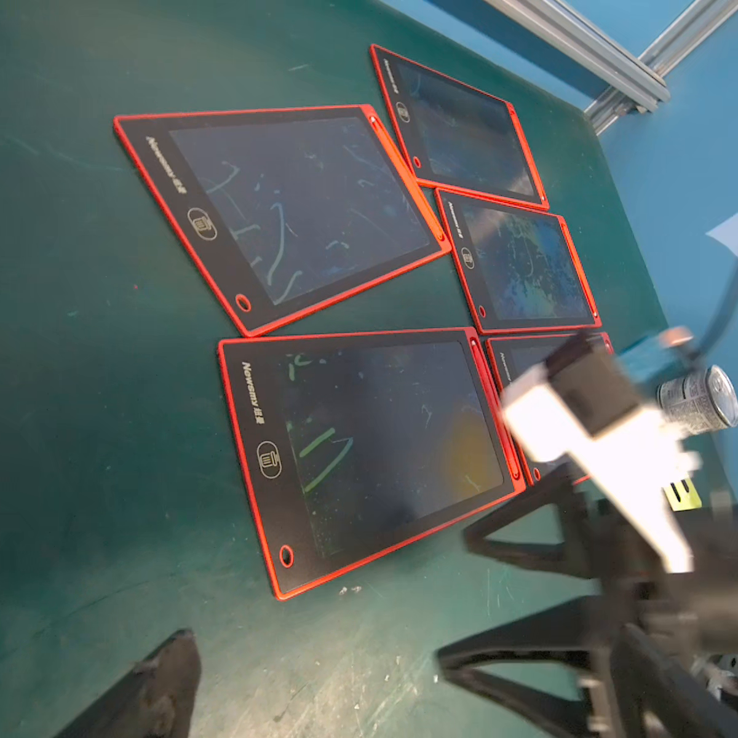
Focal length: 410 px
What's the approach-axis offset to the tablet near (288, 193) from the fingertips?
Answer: 10.3 in
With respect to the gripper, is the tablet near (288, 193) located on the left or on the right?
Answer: left
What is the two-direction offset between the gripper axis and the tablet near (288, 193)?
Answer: 3.3 in left, 3.0 in up
